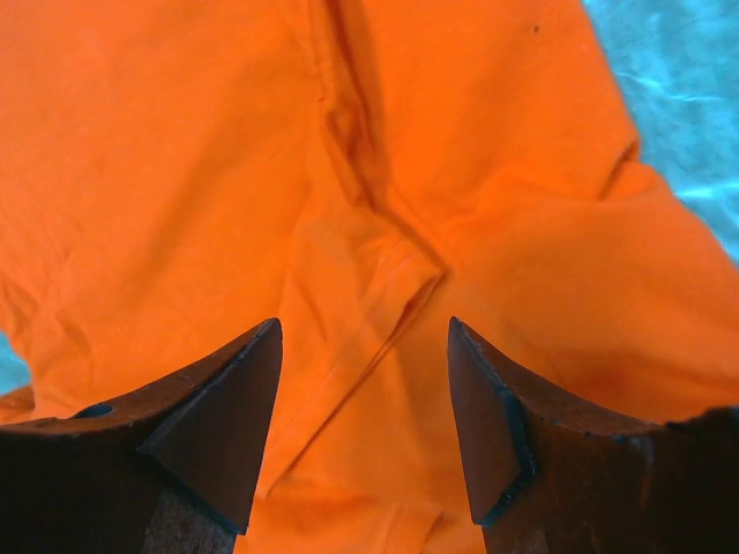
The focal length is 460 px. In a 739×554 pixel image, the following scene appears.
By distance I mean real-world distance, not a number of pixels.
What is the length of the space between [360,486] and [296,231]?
0.122m

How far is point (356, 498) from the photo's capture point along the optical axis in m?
0.220

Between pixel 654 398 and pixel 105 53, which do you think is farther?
pixel 105 53

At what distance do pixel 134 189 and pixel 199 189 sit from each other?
0.036m

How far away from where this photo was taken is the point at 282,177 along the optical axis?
195 millimetres

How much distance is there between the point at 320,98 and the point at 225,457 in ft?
0.437

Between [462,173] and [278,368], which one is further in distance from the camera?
[462,173]

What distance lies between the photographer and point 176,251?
0.219m

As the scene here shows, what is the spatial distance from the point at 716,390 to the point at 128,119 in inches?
10.48

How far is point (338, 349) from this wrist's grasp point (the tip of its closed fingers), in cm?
5.5

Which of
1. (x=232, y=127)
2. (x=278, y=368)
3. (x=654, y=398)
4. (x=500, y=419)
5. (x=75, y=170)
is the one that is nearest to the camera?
(x=500, y=419)

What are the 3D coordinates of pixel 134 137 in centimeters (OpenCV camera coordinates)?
(-11.3, -6.3, 20.9)

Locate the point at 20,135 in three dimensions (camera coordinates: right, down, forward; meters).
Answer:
(-0.180, -0.070, 0.226)

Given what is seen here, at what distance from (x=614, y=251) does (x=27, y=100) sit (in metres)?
0.274

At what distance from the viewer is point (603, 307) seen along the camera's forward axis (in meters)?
0.166

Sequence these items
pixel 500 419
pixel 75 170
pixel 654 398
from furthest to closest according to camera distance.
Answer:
pixel 75 170
pixel 654 398
pixel 500 419

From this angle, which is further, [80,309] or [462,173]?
[80,309]

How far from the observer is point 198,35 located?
189 mm

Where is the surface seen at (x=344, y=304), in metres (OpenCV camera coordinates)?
(-0.014, 0.012, 0.190)

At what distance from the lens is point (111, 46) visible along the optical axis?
20.1 cm

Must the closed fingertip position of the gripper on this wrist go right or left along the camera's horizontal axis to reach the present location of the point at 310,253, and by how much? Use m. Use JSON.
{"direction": "left", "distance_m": 0.022}

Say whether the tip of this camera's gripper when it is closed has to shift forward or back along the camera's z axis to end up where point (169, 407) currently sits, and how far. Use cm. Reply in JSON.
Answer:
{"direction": "back", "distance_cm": 7.1}

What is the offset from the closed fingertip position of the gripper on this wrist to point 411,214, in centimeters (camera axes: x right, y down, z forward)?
(1.8, -4.2, 3.0)

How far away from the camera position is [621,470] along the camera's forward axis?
0.047 meters

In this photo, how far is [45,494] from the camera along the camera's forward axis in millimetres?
50

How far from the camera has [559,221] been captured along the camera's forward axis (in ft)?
0.543

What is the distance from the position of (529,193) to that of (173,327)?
7.13 inches
